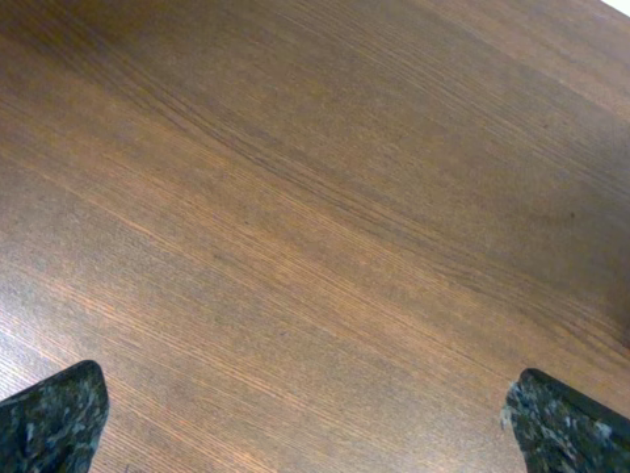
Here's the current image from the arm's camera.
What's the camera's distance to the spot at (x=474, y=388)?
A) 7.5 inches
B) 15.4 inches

B)

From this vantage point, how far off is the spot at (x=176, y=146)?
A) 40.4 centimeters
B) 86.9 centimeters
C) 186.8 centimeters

A)

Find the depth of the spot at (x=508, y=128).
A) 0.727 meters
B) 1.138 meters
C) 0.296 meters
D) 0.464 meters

D)

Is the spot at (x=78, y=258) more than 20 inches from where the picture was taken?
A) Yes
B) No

B)

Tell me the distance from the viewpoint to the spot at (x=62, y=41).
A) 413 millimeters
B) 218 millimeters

A)

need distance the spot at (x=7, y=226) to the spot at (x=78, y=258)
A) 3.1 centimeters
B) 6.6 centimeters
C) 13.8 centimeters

B)

